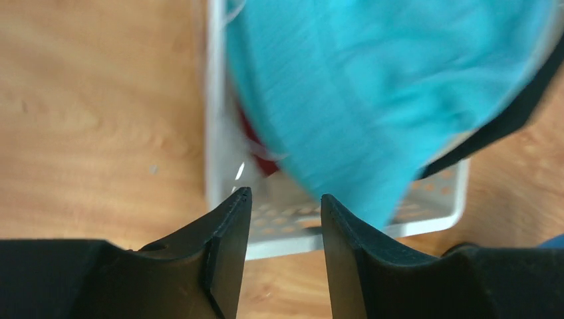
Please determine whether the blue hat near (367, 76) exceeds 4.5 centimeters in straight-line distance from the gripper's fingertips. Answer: Yes.
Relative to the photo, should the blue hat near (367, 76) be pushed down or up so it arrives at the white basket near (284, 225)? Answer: Down.
